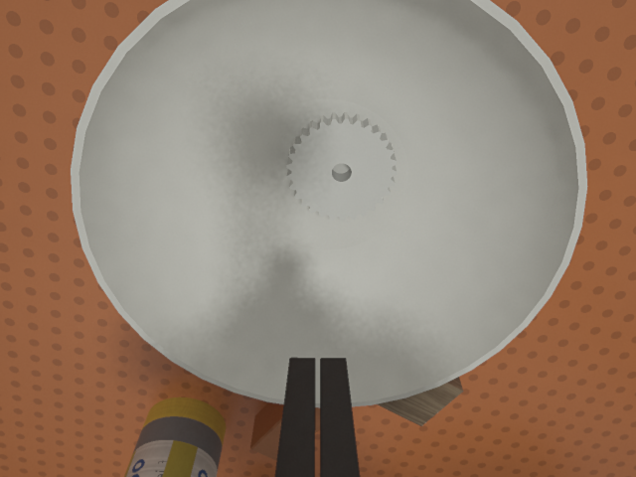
To line up with the bowl at 293,273, the gripper must shift left.
In the pointing direction, the distance still to close between the jaws and the bowl at 293,273 is 0.128 m.
Lining the jaws up with the gear at 336,149 requires a translation of 0.008 m right and 0.010 m up.
In gripper coordinates, the vertical delta from the gripper's pointing axis to pixel 590,406 is 0.166 m down.
